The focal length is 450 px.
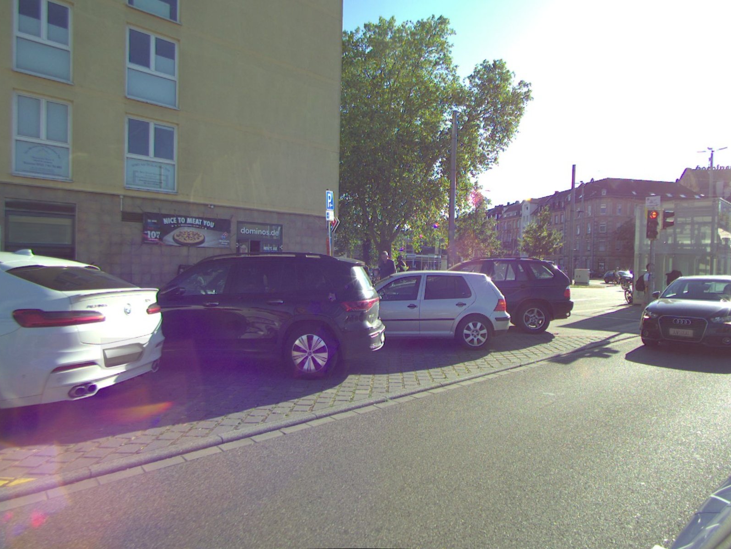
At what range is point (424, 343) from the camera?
884cm

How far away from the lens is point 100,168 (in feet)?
44.2

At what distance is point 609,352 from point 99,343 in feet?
25.8

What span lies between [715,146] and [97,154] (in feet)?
183

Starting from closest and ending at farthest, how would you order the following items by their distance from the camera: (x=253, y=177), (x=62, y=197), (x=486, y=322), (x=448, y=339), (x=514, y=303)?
(x=486, y=322), (x=448, y=339), (x=514, y=303), (x=62, y=197), (x=253, y=177)

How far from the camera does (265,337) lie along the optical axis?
608cm

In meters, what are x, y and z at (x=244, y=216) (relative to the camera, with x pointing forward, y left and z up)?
(16.74, 4.48, 2.08)

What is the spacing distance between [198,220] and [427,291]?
9937mm

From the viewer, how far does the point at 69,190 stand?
515 inches

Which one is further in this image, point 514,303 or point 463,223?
point 463,223

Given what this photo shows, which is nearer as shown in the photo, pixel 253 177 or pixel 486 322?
pixel 486 322

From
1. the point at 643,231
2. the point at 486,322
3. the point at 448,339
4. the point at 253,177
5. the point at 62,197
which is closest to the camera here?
the point at 486,322

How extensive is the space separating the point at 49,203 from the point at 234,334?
10.2 metres

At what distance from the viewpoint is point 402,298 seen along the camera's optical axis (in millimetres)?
8528

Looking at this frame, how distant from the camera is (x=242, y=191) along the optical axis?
16563 mm

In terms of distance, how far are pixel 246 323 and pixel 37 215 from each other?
9548 mm

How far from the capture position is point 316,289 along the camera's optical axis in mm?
6187

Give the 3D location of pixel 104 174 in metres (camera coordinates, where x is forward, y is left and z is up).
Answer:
(13.55, 7.88, 2.88)

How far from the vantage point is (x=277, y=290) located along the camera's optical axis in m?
6.24

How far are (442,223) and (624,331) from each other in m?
35.2

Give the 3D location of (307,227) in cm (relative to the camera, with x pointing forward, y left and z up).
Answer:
(1860, 239, 186)

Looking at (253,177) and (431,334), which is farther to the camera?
(253,177)

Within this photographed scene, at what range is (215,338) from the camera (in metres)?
6.21
